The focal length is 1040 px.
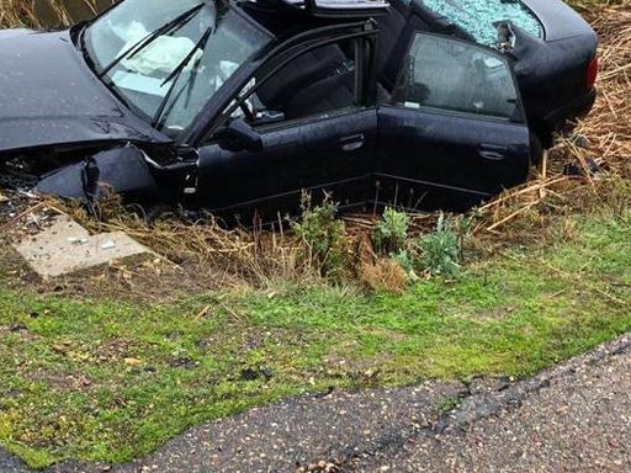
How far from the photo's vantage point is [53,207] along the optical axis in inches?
208

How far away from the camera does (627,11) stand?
10.1 metres

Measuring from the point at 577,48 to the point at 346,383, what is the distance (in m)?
3.87

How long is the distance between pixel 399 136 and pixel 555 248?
44.4 inches

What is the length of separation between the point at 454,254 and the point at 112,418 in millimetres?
2320

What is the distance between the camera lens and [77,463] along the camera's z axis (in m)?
3.55

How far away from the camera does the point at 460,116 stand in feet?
20.6

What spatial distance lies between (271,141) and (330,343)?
5.23 ft

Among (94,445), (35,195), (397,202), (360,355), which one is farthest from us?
(397,202)

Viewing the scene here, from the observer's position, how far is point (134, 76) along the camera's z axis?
5.84 m

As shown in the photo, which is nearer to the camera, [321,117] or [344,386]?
[344,386]

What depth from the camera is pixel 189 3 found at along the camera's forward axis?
6.09 meters

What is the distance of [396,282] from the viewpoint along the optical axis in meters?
5.14

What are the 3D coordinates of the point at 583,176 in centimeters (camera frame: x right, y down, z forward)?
(183, -41, 702)

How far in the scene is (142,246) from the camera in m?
5.15

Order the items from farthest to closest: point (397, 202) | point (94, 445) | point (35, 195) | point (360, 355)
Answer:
point (397, 202), point (35, 195), point (360, 355), point (94, 445)

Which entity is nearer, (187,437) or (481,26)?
(187,437)

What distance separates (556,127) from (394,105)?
1637mm

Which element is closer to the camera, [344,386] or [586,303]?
[344,386]

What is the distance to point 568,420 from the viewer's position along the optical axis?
4004mm

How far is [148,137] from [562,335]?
2372 mm

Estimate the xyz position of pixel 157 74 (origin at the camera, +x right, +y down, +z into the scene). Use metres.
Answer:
(-0.88, -0.90, 5.78)

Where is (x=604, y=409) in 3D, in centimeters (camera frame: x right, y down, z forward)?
(115, 69, 409)
